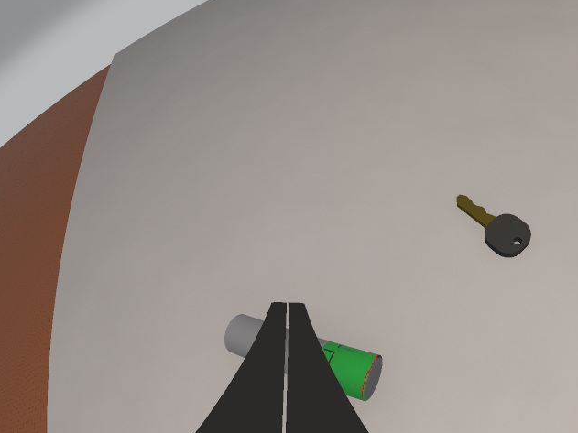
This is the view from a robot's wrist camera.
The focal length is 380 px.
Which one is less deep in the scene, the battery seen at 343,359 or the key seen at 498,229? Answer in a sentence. The nearer one is the battery.
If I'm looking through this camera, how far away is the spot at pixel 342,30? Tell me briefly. Around 36.0 centimetres.
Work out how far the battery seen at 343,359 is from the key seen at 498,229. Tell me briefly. Looks like 9.1 centimetres.
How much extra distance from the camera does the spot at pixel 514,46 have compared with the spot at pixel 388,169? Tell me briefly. 3.5 centimetres more distance.
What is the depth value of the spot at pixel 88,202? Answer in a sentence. The camera is 32.1 centimetres from the spot at pixel 88,202.
